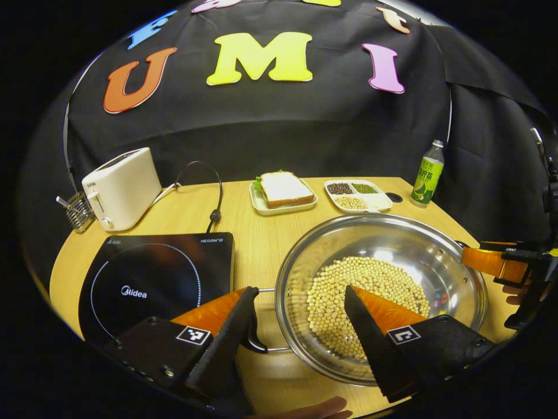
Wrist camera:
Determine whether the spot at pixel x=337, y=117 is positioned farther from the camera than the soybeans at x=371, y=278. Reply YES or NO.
YES
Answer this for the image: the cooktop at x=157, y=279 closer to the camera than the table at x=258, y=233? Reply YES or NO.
YES
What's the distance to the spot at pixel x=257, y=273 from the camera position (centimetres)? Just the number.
24.8
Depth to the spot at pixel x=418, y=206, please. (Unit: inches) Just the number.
15.2
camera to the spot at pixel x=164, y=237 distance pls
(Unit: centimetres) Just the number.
24.2
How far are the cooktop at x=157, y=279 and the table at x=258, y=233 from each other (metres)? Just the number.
0.196
